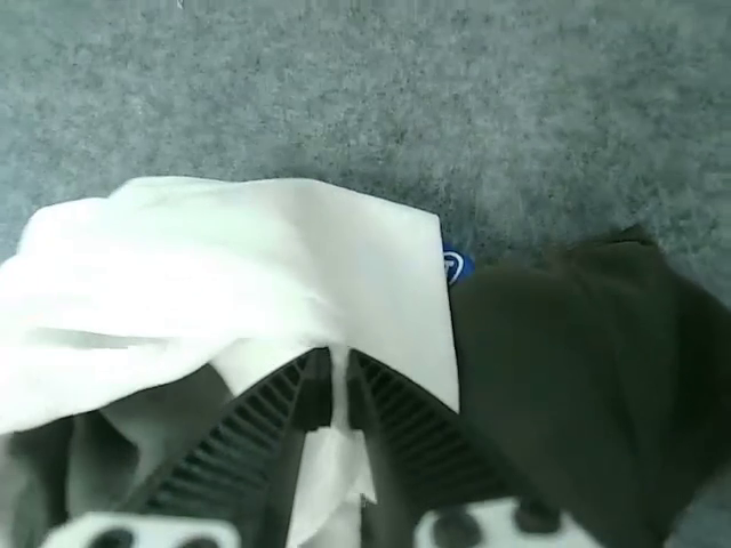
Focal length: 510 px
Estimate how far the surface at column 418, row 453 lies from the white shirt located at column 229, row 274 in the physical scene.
8.3 centimeters
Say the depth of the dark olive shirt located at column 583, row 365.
14.7 centimeters
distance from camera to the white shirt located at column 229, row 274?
15.2 centimeters
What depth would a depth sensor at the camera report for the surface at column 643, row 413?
14.4 centimeters
